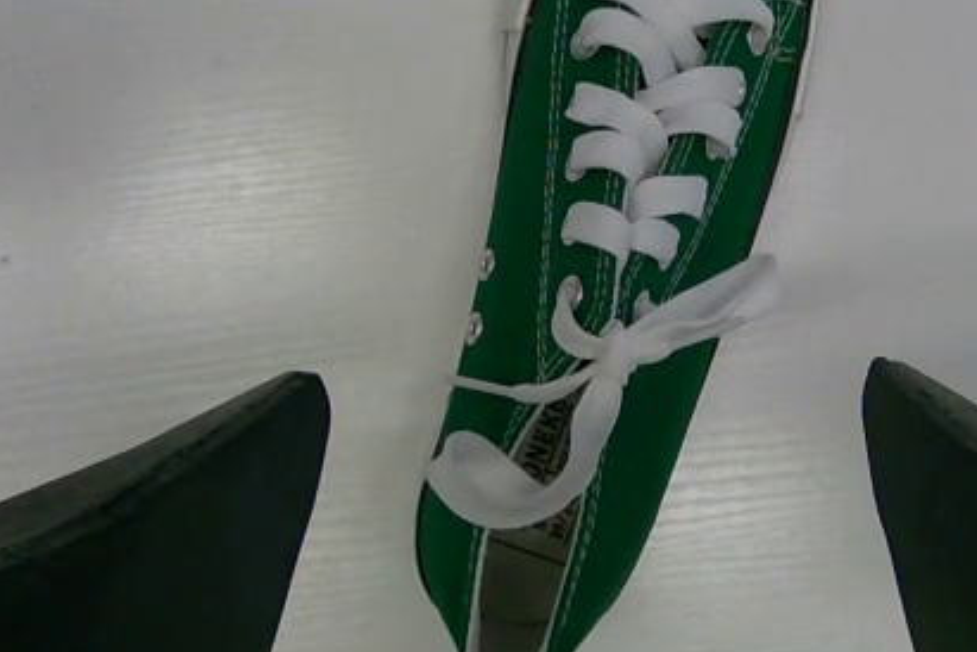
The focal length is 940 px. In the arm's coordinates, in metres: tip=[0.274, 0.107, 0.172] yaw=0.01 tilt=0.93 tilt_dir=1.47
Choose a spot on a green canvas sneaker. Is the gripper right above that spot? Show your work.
Green canvas sneaker: at (664, 17)
Going straight down, the gripper lands at: (560, 367)
Gap right in the image ≈ 0.030 m
Gap up in the image ≈ 0.089 m
Image right, in the arm's axes = (cos(yaw), sin(yaw)) = (cos(0.01), sin(0.01)) = (1.000, 0.010)
Image up, in the arm's axes = (-sin(yaw), cos(yaw)) = (-0.010, 1.000)
Move = gap right * image right + gap up * image up = 0.030 * (1.000, 0.010) + 0.089 * (-0.010, 1.000) = (0.029, 0.089) m
Target = tip + move = (0.274, 0.107) + (0.029, 0.089) = (0.303, 0.196) m
Distance to move = sqrt(0.029^2 + 0.089^2) = 0.094 m
Lined up (within 0.02 m)? 0.094 >= 0.02, so no
